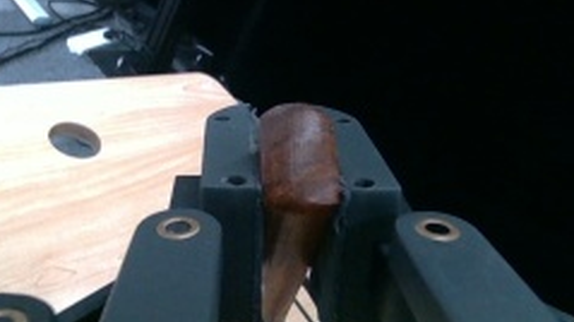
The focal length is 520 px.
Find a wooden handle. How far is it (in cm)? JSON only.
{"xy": [299, 167], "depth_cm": 9.0}
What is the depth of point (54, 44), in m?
1.78
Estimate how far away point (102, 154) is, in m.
0.50
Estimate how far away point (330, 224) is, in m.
0.09
